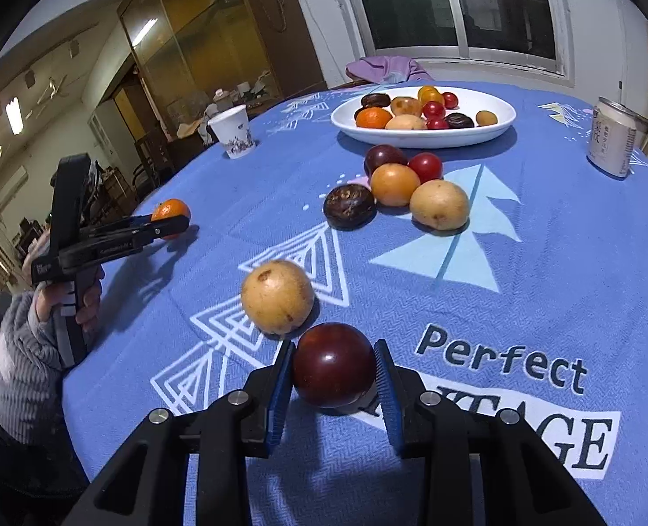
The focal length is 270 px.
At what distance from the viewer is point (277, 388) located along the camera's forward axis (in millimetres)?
84

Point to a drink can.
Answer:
(611,139)

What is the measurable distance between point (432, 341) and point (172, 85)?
2.209m

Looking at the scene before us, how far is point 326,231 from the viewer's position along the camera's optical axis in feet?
0.732

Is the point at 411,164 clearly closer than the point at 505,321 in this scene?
No

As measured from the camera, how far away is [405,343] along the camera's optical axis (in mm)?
136

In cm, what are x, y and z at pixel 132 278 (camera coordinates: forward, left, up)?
(27.3, 23.7, -1.5)

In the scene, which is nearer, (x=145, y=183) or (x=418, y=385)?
(x=418, y=385)

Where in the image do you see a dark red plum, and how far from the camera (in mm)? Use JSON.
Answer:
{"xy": [333, 366], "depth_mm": 101}

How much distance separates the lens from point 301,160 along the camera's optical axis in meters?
0.341

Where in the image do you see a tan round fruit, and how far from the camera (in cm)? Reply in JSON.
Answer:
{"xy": [277, 297], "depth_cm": 14.5}

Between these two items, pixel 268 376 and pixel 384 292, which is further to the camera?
pixel 384 292

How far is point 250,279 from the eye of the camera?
154 millimetres

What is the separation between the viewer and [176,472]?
49 mm

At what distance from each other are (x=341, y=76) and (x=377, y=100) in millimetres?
1322

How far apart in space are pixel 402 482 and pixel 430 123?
31.8 centimetres

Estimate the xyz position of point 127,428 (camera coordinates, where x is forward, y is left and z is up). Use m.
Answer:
(0.135, 0.151, -0.121)

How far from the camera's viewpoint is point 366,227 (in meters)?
0.213

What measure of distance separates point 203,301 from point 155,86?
2180 mm

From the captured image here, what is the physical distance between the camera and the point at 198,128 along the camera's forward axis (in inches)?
53.14

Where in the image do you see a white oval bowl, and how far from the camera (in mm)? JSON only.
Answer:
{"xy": [421, 139], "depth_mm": 239}
